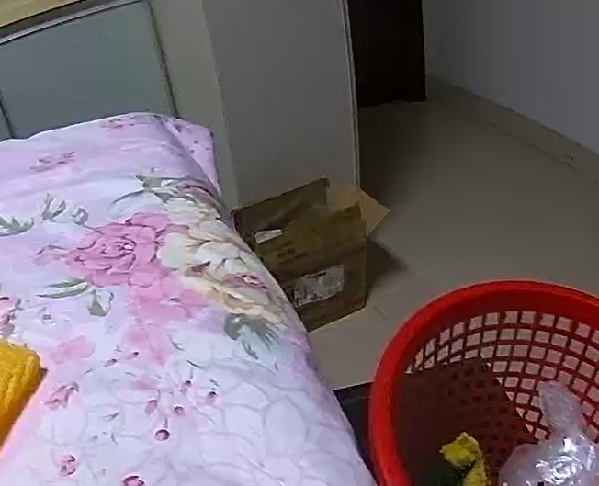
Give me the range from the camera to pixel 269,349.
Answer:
about 26.6 cm
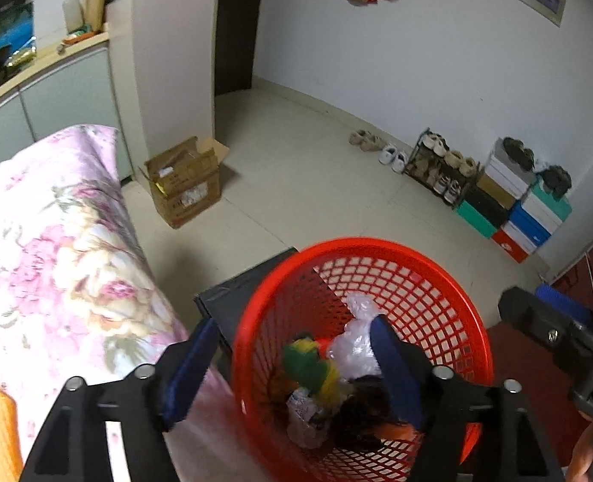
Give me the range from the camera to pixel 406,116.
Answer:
about 151.3 cm
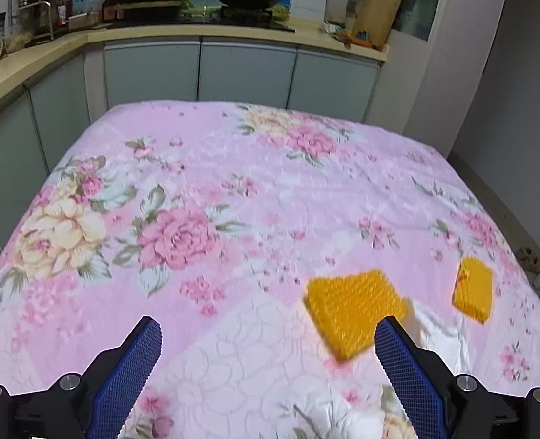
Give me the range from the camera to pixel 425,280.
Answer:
about 28.3 cm
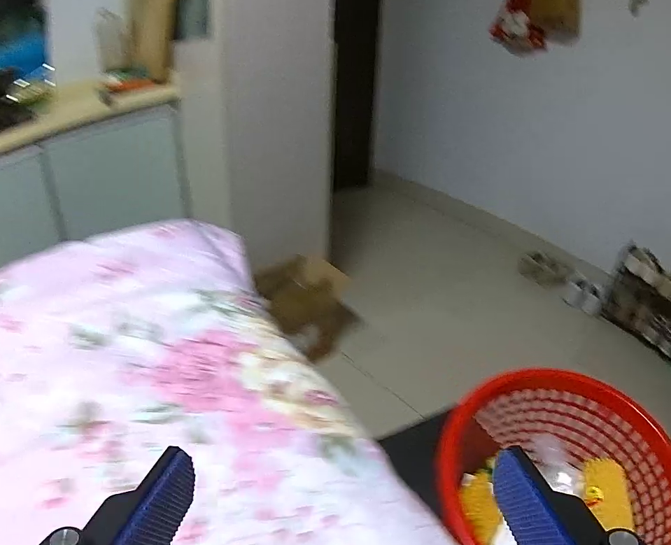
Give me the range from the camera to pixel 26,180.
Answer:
about 87.7 cm
